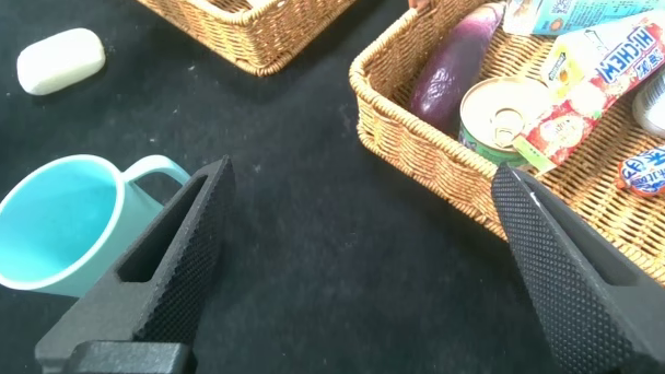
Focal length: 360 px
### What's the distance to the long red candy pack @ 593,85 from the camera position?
8.4 in.

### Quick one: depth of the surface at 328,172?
11.6 in.

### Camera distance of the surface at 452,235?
10.0 in.

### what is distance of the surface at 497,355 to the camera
8.5 in.

